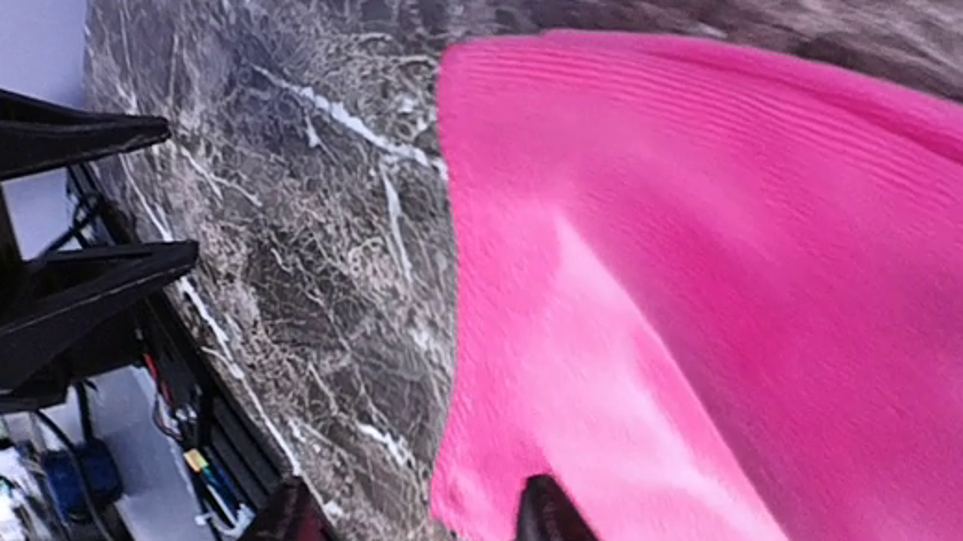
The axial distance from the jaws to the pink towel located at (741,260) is 2.7 centimeters.
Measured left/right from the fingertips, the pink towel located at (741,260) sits 5.9 centimeters right.
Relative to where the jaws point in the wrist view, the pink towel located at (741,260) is 2.9 centimeters up.
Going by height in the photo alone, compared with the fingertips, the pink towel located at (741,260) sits higher.
